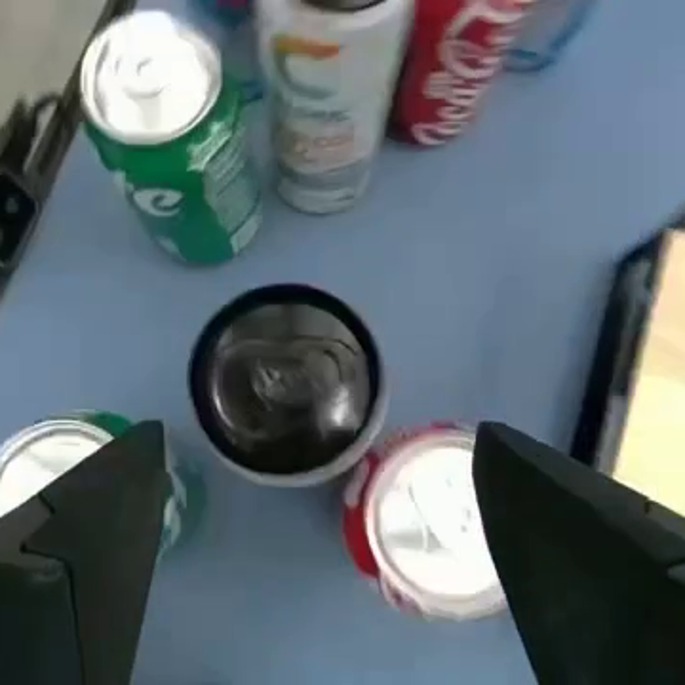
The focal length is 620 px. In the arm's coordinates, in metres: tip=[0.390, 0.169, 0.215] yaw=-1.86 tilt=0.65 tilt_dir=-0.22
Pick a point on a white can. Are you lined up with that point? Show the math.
White can: at (318, 105)
Spot straight below the gripper: (321, 477)
Error right in the image ≈ 0.003 m
Error up in the image ≈ 0.147 m
Image right, in the arm's axes = (cos(yaw), sin(yaw)) = (cos(-1.86), sin(-1.86)) = (-0.285, -0.958)
Image up, in the arm's axes = (-sin(yaw), cos(yaw)) = (0.958, -0.285)
Move = error right × image right + error up × image up = 0.003 × (-0.285, -0.958) + 0.147 × (0.958, -0.285) = (0.140, -0.045) m
Target = tip + move = (0.390, 0.169) + (0.140, -0.045) = (0.530, 0.124) m
Length of the move = √(0.140² + (-0.045)²) = 0.147 m
Lined up (within 0.02 m)? 0.147 ≥ 0.02, so no
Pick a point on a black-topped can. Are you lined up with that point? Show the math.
Black-topped can: at (286, 381)
Spot straight below the gripper: (321, 477)
Error right in the image ≈ -0.009 m
Error up in the image ≈ 0.026 m
Image right, in the arm's axes = (cos(yaw), sin(yaw)) = (cos(-1.86), sin(-1.86)) = (-0.285, -0.958)
Image up, in the arm's axes = (-sin(yaw), cos(yaw)) = (0.958, -0.285)
Move = error right × image right + error up × image up = -0.009 × (-0.285, -0.958) + 0.026 × (0.958, -0.285) = (0.027, 0.001) m
Target = tip + move = (0.390, 0.169) + (0.027, 0.001) = (0.417, 0.170) m
Length of the move = √(0.027² + 0.001²) = 0.027 m
Lined up (within 0.02 m)? 0.027 ≥ 0.02, so no
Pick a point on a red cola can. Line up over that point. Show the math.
Red cola can: at (463, 69)
Spot straight below the gripper: (321, 477)
Error right in the image ≈ 0.071 m
Error up in the image ≈ 0.189 m
Image right, in the arm's axes = (cos(yaw), sin(yaw)) = (cos(-1.86), sin(-1.86)) = (-0.285, -0.958)
Image up, in the arm's axes = (-sin(yaw), cos(yaw)) = (0.958, -0.285)
Move = error right × image right + error up × image up = 0.071 × (-0.285, -0.958) + 0.189 × (0.958, -0.285) = (0.161, -0.122) m
Target = tip + move = (0.390, 0.169) + (0.161, -0.122) = (0.551, 0.047) m
Length of the move = √(0.161² + (-0.122)²) = 0.202 m
Lined up to begin with (within 0.02 m)? 0.202 ≥ 0.02, so no
